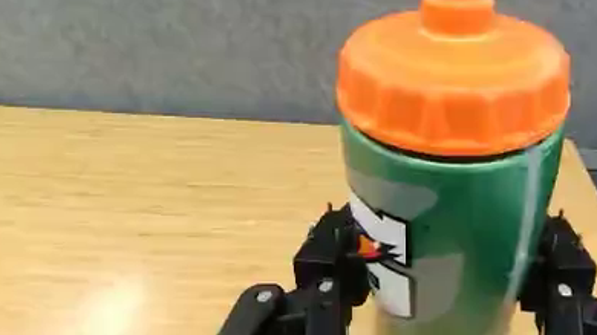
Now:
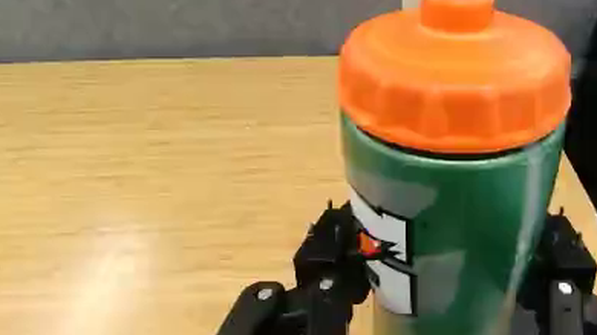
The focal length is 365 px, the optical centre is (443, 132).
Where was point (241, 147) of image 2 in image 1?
[237, 250]
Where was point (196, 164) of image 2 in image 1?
[179, 271]
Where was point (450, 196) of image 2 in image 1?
moved
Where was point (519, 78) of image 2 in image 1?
moved
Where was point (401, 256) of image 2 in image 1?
moved
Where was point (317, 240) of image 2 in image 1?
on the gripper
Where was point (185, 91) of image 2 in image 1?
[193, 161]
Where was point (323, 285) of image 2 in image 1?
on the gripper
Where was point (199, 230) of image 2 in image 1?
out of view
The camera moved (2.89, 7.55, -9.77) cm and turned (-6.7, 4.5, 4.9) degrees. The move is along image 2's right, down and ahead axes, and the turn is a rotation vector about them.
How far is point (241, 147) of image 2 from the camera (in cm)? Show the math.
Same point in image 1: (237, 250)
Lens distortion: small
Corrected for the turn = (237, 250) rotated by (6.7, -4.5, -4.9) degrees = (215, 227)
Shift in y = 227 - 147 = 80 px
Pixels from centre = 227 - 132 = 95 px
Depth = (focal length · move down - pixels from centre · move ahead) / shift = (365 · 7.55 - 95 · (-9.77)) / 80 = (2755.75 - (-928.15)) / 80 = 3683.9 / 80 = 46.0 cm
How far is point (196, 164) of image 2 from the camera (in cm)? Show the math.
Same point in image 1: (179, 271)
Lens distortion: small
Corrected for the turn = (179, 271) rotated by (6.7, -4.5, -4.9) degrees = (157, 254)
Shift in y = 254 - 164 = 90 px
Pixels from centre = 254 - 132 = 122 px
Depth = (focal length · move down - pixels from centre · move ahead) / shift = (365 · 7.55 - 122 · (-9.77)) / 90 = (2755.75 - (-1191.94)) / 90 = 3947.69 / 90 = 43.9 cm
